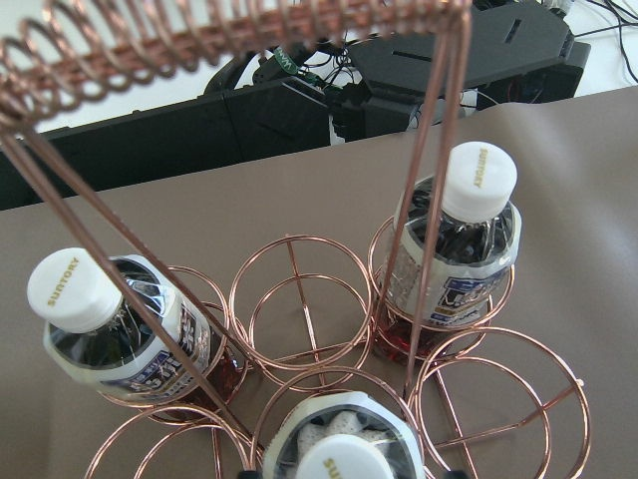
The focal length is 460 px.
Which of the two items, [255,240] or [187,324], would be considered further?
[255,240]

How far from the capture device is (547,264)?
15.65 inches

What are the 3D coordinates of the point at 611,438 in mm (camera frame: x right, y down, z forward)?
(206, 138, 325)

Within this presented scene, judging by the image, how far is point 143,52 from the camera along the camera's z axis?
8.9cm

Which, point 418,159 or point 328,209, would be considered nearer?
point 418,159

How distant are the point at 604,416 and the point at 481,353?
3.64 inches

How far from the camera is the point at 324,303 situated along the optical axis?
0.394m

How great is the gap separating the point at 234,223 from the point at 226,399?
167 millimetres

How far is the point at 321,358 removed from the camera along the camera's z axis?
369mm

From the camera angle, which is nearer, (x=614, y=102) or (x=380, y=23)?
(x=380, y=23)

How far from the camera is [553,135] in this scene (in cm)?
47.1

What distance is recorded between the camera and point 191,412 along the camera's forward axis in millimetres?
303

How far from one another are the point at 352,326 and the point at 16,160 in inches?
12.25

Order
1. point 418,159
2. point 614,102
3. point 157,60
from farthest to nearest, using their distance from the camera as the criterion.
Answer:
point 614,102 > point 418,159 > point 157,60

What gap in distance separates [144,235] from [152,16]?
14.73 inches

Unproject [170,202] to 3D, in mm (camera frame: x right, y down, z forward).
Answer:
(-147, -40, 460)

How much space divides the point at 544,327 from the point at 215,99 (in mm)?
399

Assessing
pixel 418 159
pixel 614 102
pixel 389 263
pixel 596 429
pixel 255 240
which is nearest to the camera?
pixel 418 159

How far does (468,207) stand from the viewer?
0.208m

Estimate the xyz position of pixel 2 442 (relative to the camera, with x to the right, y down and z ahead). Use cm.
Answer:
(-24.2, 15.3, 35.1)

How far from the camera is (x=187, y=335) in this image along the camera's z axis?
0.239m

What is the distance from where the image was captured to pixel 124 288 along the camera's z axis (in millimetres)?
140

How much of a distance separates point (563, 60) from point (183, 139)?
433mm
